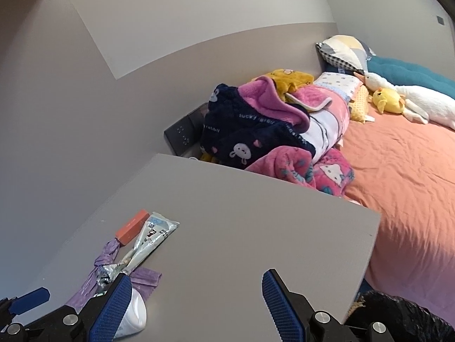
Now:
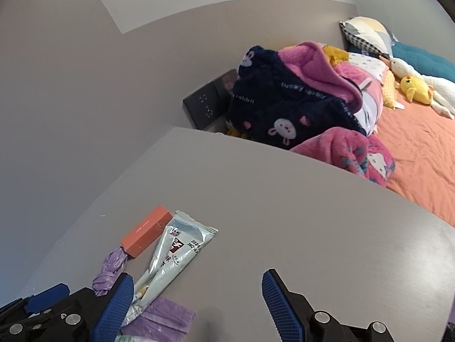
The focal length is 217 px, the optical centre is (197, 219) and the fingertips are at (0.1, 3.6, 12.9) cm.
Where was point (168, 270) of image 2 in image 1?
[146, 247]
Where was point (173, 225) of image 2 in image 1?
[150, 221]
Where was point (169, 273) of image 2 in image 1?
[146, 249]
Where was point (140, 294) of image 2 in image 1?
[126, 262]
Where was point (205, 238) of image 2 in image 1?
[171, 228]
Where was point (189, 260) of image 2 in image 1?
[160, 241]
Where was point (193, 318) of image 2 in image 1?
[161, 277]
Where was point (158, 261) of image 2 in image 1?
[140, 243]
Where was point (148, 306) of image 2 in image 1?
[131, 272]
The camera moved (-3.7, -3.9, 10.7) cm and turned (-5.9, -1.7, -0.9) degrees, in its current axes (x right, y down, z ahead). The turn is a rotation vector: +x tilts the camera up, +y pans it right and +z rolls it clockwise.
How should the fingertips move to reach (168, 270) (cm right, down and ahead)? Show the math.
Same point in image 1: (146, 247)
Lens distortion: small
Without the rotation = (146, 247) rotated by (5.9, 1.7, 0.9) degrees = (153, 224)
Disparity in y = 224 − 270 = -46 px
Pixels from centre = 224 − 219 = 5 px
Depth = (focal length × move down − pixels from centre × move ahead) / disparity = (217 × (-3.9) − 5 × 10.7) / (-46) = (-846.3 − 53.5) / (-46) = -899.8 / (-46) = 19.6 cm
Right of the camera = (x − centre x) × depth / focal length = (168 − 197) × 19.6 / 217 = -2.6 cm
Down from the camera = (y − centre y) × depth / focal length = (270 − 219) × 19.6 / 217 = 4.6 cm
From the fingertips = (right, down, depth) − fingertips = (-2.6, 4.6, 19.6) − (0.1, 3.6, 12.9) = (-2.7, 1.0, 6.7) cm
Between the fingers? no
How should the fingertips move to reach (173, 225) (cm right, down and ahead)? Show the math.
Same point in image 1: (150, 221)
Lens distortion: small
Without the rotation = (150, 221) rotated by (5.9, 1.7, 0.9) degrees = (157, 198)
Disparity in y = 198 − 225 = -27 px
Pixels from centre = 198 − 219 = -21 px
Depth = (focal length × move down − pixels from centre × move ahead) / disparity = (217 × (-3.9) − (-21) × 10.7) / (-27) = (-846.3 − (-224.7)) / (-27) = -621.6 / (-27) = 23.0 cm
Right of the camera = (x − centre x) × depth / focal length = (173 − 197) × 23.0 / 217 = -2.5 cm
Down from the camera = (y − centre y) × depth / focal length = (225 − 219) × 23.0 / 217 = 0.6 cm
From the fingertips = (right, down, depth) − fingertips = (-2.5, 0.6, 23.0) − (0.1, 3.6, 12.9) = (-2.6, -3.0, 10.1) cm
Between the fingers? no
